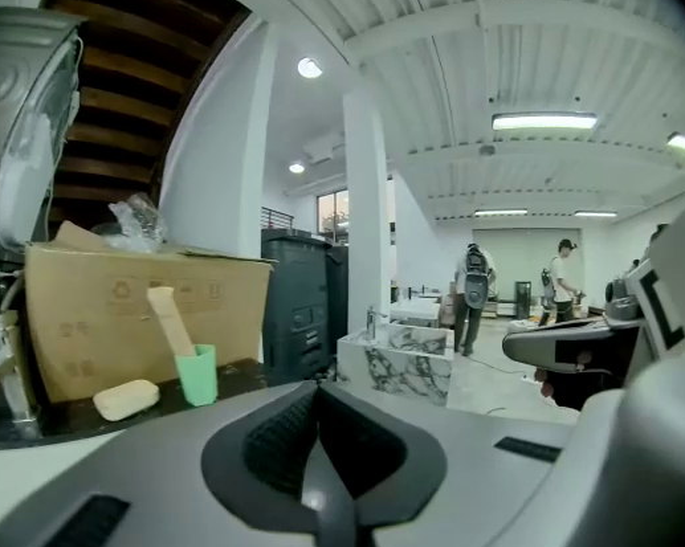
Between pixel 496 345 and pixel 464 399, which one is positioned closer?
pixel 464 399

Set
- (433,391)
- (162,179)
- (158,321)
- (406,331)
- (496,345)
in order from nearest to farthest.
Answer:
(158,321) < (433,391) < (406,331) < (162,179) < (496,345)

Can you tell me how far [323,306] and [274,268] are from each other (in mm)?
443

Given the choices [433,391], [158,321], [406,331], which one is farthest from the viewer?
[406,331]

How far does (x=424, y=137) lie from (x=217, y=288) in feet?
9.817

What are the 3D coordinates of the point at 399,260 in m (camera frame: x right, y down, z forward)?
(1.718, -0.401, 6.016)

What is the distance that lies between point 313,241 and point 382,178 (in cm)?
70.8

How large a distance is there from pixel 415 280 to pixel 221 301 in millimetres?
5860

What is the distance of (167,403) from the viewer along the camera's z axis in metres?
0.221

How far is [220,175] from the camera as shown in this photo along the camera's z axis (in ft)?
2.513

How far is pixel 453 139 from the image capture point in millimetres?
2276

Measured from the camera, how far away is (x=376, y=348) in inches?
29.17

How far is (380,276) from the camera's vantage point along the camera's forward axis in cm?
129.5

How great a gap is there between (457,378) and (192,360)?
247.1 cm

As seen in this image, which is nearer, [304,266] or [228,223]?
[228,223]

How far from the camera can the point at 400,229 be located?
5979 millimetres

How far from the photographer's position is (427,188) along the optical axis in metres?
3.806

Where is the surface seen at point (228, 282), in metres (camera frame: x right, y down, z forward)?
(-0.252, 0.020, 0.400)

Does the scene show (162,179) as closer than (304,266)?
No

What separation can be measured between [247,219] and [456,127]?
2727 mm

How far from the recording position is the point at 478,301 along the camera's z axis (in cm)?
236.0

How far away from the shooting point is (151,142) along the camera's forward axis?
3.346ft

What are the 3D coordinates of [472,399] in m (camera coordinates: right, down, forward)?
(1.203, 1.105, 1.490)
